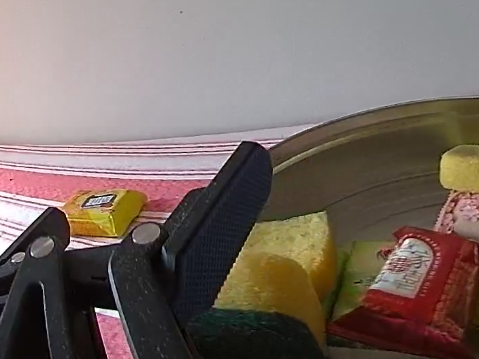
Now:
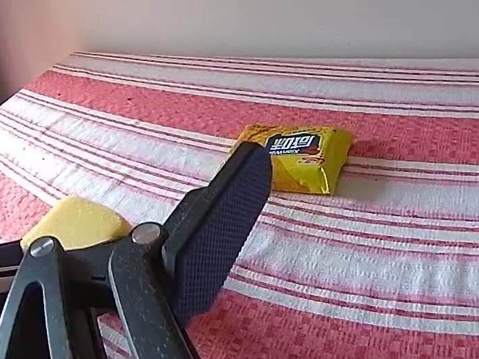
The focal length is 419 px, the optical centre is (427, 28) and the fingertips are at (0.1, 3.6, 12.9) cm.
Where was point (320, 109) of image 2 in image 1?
[133, 179]
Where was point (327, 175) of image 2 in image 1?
[116, 222]
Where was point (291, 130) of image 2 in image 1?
[103, 192]
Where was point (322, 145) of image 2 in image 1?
[115, 201]
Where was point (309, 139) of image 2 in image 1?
[110, 197]
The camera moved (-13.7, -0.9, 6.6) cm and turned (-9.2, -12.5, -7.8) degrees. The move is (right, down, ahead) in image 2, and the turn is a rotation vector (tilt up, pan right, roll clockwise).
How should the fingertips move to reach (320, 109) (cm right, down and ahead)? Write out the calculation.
Same point in image 1: (133, 179)
Lens distortion: too large to triangulate
Depth by eye ≈ 31.6 cm
Right of the camera ≈ -8.3 cm
Down from the camera ≈ 6.4 cm
From the fingertips = (right, down, depth) - fingertips = (-8.3, 6.4, 31.6) - (0.1, 3.6, 12.9) = (-8.4, 2.8, 18.7) cm
Between the fingers? no
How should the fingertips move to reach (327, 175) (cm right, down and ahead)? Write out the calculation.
Same point in image 1: (116, 222)
Lens distortion: too large to triangulate
Depth by eye ≈ 22.5 cm
Right of the camera ≈ -5.7 cm
Down from the camera ≈ 8.5 cm
From the fingertips = (right, down, depth) - fingertips = (-5.7, 8.5, 22.5) - (0.1, 3.6, 12.9) = (-5.8, 4.9, 9.6) cm
Between the fingers? no
